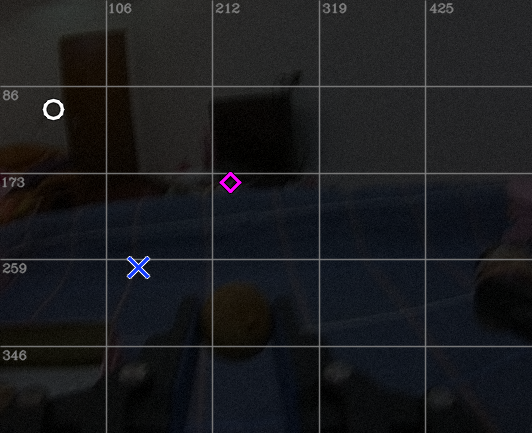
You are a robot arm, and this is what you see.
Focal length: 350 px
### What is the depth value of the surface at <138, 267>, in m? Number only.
0.37

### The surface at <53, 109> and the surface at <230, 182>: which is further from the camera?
surface at <53, 109>

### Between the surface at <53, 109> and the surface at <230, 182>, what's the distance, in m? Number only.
2.93

